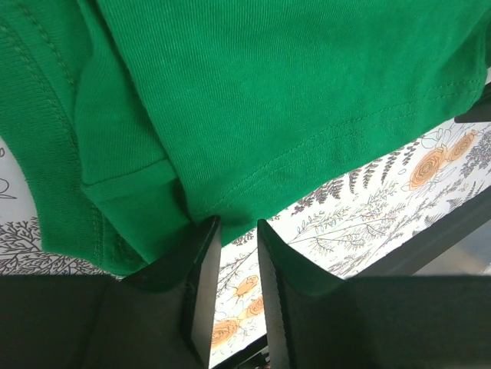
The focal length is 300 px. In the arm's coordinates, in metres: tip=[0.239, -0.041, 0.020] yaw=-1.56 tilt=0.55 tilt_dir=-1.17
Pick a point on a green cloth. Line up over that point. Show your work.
Green cloth: at (156, 115)
Spot straight below the gripper: (236, 223)
Error right in the picture ≈ -0.029 m
Error up in the picture ≈ 0.064 m
Picture right, in the arm's axes = (cos(yaw), sin(yaw)) = (cos(-1.56), sin(-1.56)) = (0.011, -1.000)
Picture up, in the arm's axes = (-sin(yaw), cos(yaw)) = (1.000, 0.011)
Move = error right × picture right + error up × picture up = -0.029 × (0.011, -1.000) + 0.064 × (1.000, 0.011) = (0.064, 0.030) m
New position = tip + move = (0.239, -0.041) + (0.064, 0.030) = (0.303, -0.011) m
Distance to move = √(0.064² + 0.030²) = 0.071 m
Lined up before the move (within 0.02 m)? 0.071 ≥ 0.02, so no
